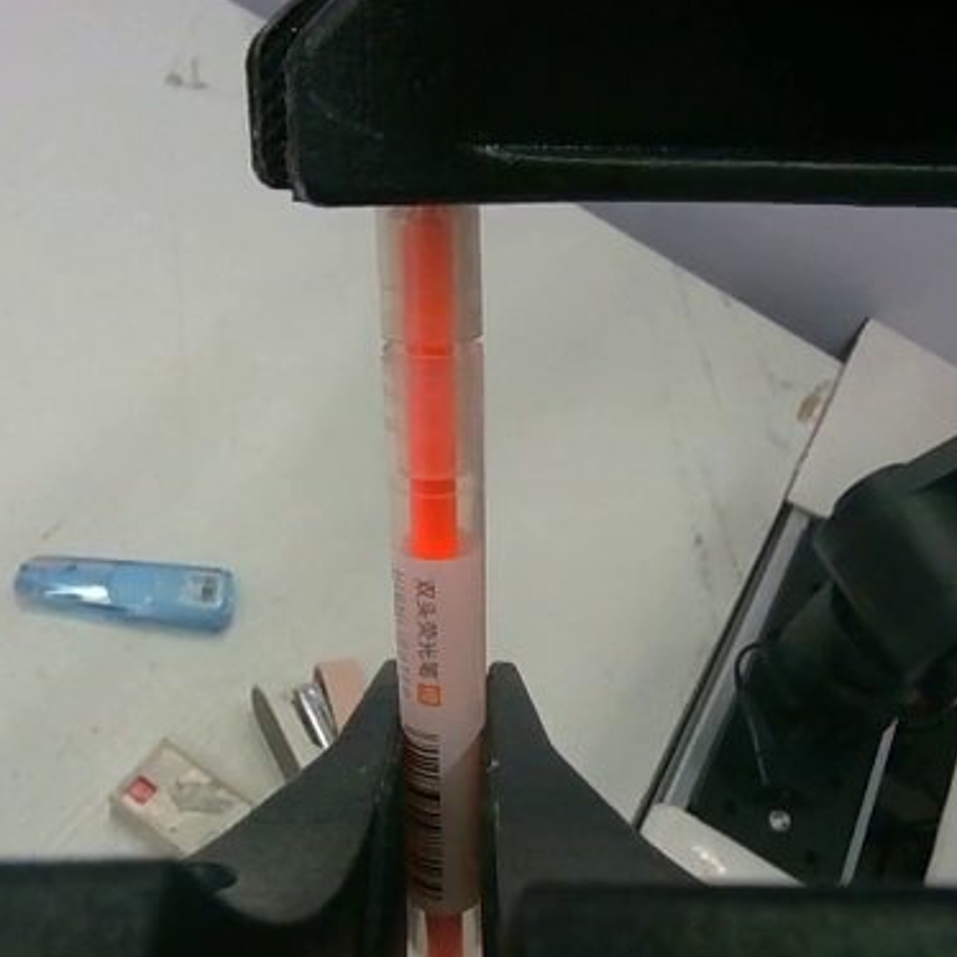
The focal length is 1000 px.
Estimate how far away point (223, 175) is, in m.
0.573
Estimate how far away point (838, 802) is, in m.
0.446
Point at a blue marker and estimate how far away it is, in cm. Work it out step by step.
Position in the image: (188, 597)
Opposite edges: (15, 584), (235, 601)
Size in pixels = √((235 - 15)² + (601 - 584)²) = 221 px
Actual size ≈ 8.5 cm
Distance = focal length × actual size / size in pixels = 1000 × 8.5 / 221 = 38.5 cm
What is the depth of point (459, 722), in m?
0.111
